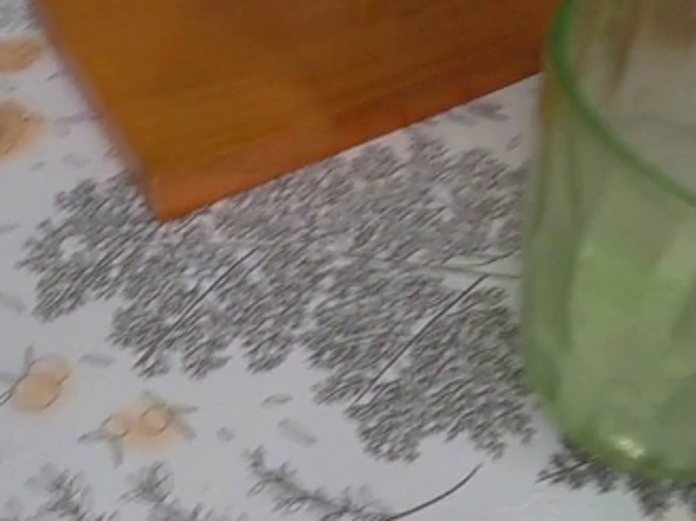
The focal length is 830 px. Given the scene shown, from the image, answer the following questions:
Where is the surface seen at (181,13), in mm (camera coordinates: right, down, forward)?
(-55, -82, 268)

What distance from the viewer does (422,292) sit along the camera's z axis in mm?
220

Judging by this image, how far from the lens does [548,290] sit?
163mm

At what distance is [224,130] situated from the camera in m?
0.234

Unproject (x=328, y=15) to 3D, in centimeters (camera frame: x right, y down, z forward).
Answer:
(-0.6, -8.1, 27.0)

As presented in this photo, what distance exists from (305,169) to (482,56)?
68 millimetres

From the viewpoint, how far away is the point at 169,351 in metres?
0.206

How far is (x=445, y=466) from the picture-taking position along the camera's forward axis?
0.622 feet

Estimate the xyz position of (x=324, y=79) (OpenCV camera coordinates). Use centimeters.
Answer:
(-0.7, -5.5, 25.0)

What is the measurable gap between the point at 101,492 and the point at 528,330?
10.0 cm

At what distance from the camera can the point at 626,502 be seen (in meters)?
0.186

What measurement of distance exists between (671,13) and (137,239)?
0.476ft

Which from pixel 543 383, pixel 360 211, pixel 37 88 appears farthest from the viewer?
pixel 37 88

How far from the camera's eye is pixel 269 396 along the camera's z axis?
0.199 metres

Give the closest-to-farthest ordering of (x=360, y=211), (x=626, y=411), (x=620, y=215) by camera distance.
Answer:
1. (x=620, y=215)
2. (x=626, y=411)
3. (x=360, y=211)

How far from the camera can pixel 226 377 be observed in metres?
0.202

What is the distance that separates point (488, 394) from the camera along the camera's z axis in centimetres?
20.2

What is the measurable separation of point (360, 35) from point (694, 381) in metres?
0.160

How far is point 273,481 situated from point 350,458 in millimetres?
18

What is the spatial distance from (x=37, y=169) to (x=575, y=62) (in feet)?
0.540

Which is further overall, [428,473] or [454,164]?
[454,164]

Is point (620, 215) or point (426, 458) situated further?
point (426, 458)

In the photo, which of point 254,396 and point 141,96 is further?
point 141,96
